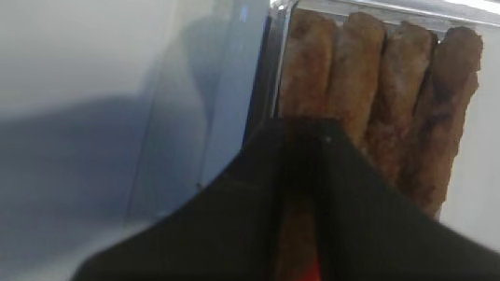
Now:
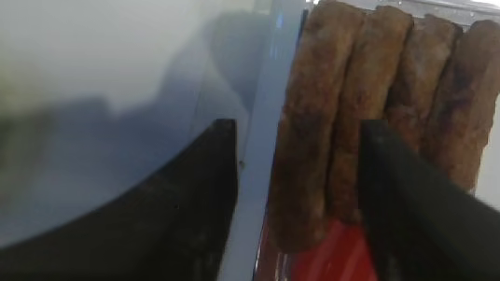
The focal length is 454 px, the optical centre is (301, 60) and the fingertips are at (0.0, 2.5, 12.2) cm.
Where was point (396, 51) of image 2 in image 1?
[376, 64]
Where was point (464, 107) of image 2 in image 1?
[445, 123]
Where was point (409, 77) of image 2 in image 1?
[389, 91]
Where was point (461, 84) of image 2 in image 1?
[441, 98]
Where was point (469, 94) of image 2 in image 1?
[450, 109]
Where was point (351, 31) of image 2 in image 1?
[329, 44]
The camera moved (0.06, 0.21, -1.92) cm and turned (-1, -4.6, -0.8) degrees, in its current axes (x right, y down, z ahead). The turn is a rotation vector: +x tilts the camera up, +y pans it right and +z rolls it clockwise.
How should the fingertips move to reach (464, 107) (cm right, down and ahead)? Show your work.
Match in image 1: (445, 123)
Lens distortion: small
Corrected for the turn = (445, 123) rotated by (1, 4.6, 0.8) degrees = (485, 119)
Parallax in x = 485 - 464 = 21 px
Pixels from centre = 485 - 301 = 184 px
Depth = (focal length · move right - pixels from centre · move ahead) / parallax = (454 · 0.06 - 184 · (-1.92)) / 21 = (27.24 - (-353.28)) / 21 = 380.52 / 21 = 18.1 cm
Right of the camera = (x - centre x) · depth / focal length = (464 - 301) · 18.1 / 454 = 6.5 cm
Down from the camera = (y - centre y) · depth / focal length = (107 - 60) · 18.1 / 454 = 1.9 cm
From the fingertips = (right, down, depth) - fingertips = (6.5, 1.9, 18.1) - (0.0, 2.5, 12.2) = (6.5, -0.6, 5.9) cm
Between the fingers? no
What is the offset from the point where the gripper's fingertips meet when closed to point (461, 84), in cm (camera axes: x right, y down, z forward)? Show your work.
Match in image 1: (441, 98)
Lens distortion: small
Corrected for the turn = (441, 98) rotated by (1, 4.6, 0.8) degrees = (481, 93)
Parallax in x = 481 - 461 = 20 px
Pixels from centre = 481 - 301 = 180 px
Depth = (focal length · move right - pixels from centre · move ahead) / parallax = (454 · 0.06 - 180 · (-1.92)) / 20 = (27.24 - (-345.6)) / 20 = 372.84 / 20 = 18.6 cm
Right of the camera = (x - centre x) · depth / focal length = (461 - 301) · 18.6 / 454 = 6.6 cm
Down from the camera = (y - centre y) · depth / focal length = (84 - 60) · 18.6 / 454 = 1.0 cm
From the fingertips = (right, down, depth) - fingertips = (6.6, 1.0, 18.6) - (0.0, 2.5, 12.2) = (6.6, -1.5, 6.4) cm
Between the fingers? no
